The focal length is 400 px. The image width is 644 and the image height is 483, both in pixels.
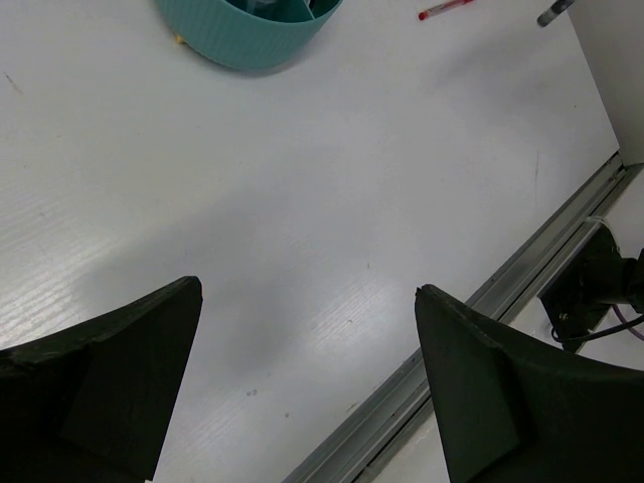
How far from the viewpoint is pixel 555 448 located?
0.062 m

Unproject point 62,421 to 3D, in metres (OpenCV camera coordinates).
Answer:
(-0.049, 0.033, 0.073)

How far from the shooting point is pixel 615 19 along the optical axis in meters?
0.617

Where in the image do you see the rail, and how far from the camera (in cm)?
(483, 302), 48.3 cm

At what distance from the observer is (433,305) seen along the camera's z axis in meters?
0.126

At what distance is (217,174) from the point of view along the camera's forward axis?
0.341 m

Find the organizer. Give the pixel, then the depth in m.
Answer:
[252, 45], 0.300 m

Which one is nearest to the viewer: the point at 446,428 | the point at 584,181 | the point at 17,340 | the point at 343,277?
the point at 446,428

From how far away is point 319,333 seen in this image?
0.375 metres

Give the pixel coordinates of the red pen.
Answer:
[446, 6]

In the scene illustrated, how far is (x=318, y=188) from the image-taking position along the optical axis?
386 mm

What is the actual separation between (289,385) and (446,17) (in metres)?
0.470

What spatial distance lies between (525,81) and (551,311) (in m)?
0.323

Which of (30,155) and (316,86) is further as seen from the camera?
(316,86)

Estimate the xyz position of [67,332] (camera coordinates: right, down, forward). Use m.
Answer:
(-0.060, 0.021, 0.092)

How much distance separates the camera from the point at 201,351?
32.4 centimetres

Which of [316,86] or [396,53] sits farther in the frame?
[396,53]

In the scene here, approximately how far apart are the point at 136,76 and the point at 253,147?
0.354 ft

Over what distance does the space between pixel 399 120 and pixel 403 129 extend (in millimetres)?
11

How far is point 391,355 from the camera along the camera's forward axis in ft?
1.354
